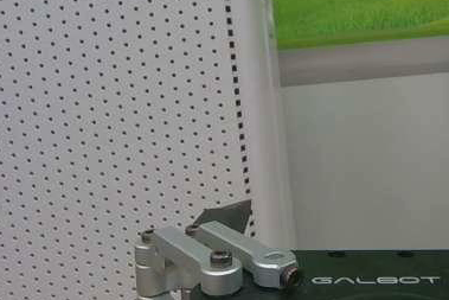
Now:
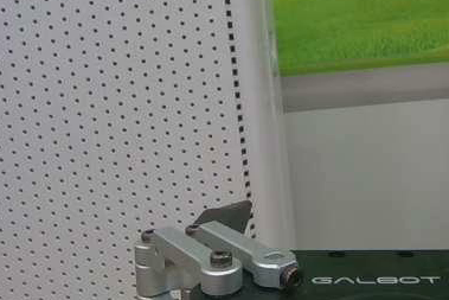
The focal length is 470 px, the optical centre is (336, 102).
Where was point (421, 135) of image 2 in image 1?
[420, 110]
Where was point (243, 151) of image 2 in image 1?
[237, 102]
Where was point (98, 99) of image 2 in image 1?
[90, 47]
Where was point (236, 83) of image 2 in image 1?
[230, 33]
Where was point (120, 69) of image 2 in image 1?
[112, 16]
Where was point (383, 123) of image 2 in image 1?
[381, 98]
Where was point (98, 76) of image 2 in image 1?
[90, 24]
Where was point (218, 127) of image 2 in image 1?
[212, 77]
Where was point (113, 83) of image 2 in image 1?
[105, 31]
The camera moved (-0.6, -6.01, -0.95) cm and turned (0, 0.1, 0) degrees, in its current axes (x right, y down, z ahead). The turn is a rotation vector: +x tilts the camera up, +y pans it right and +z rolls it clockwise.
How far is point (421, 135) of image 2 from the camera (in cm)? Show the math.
In image 1: (420, 110)
Lens distortion: small
Without the rotation = (420, 110) rotated by (0, -0.1, 0) degrees = (419, 110)
Shift in y = 110 - 135 = -25 px
Pixels from centre = 110 - 102 = 8 px
Depth = (focal length * move down - pixels from centre * move ahead) / shift = (470 * (-6.01) - 8 * (-0.95)) / (-25) = (-2824.7 - (-7.6)) / (-25) = -2817.1 / (-25) = 112.7 cm
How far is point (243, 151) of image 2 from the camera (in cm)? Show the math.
In image 1: (237, 102)
Lens distortion: small
Without the rotation = (237, 102) rotated by (0, -0.1, 0) degrees = (236, 102)
Shift in y = 102 - 151 = -49 px
Pixels from centre = 102 - 102 = 0 px
Depth = (focal length * move down - pixels from centre * move ahead) / shift = (470 * (-6.01) - 0 * (-0.95)) / (-49) = (-2824.7 - 0) / (-49) = -2824.7 / (-49) = 57.6 cm
